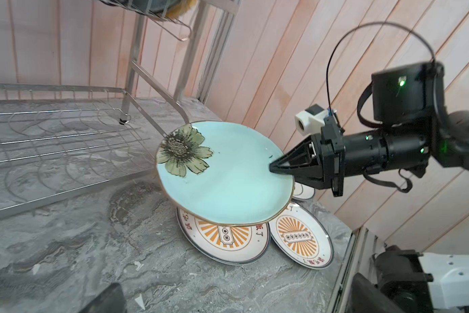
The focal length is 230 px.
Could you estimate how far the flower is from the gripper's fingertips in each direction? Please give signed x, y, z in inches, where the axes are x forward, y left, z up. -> (9.1, 3.1, 2.6)
